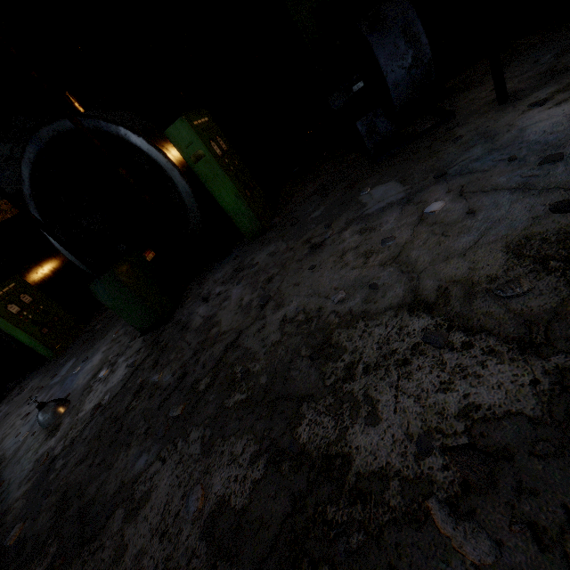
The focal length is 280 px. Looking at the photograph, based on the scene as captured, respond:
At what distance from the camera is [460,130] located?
412cm

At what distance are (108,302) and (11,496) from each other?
2890 millimetres

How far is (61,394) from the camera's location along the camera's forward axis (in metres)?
5.79

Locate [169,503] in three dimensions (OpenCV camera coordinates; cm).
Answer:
(-90, 171, 223)

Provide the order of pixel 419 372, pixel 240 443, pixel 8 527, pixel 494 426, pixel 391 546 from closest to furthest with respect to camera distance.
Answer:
pixel 391 546
pixel 494 426
pixel 419 372
pixel 240 443
pixel 8 527

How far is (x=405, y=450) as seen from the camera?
61.8 inches

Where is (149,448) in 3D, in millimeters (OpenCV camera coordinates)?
(-1371, 1650, 2877)

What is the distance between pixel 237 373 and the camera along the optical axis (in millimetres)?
2945

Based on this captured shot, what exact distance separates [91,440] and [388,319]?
4.01 meters

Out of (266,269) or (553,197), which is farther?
(266,269)

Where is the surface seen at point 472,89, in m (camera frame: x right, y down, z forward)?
(3.34, -3.48, 5.07)

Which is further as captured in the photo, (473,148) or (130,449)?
(473,148)

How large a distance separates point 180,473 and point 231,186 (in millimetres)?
4496

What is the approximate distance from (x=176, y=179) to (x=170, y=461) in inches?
180

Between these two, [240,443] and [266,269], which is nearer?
[240,443]

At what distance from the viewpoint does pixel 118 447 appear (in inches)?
126

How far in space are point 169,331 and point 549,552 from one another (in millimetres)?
4854

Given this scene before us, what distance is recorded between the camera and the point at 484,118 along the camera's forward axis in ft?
13.0

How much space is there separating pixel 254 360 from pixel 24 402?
7.65 meters

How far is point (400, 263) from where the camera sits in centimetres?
275

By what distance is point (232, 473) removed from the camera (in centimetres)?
210

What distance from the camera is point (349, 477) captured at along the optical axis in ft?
5.35

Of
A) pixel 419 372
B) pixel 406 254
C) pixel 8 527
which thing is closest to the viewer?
pixel 419 372
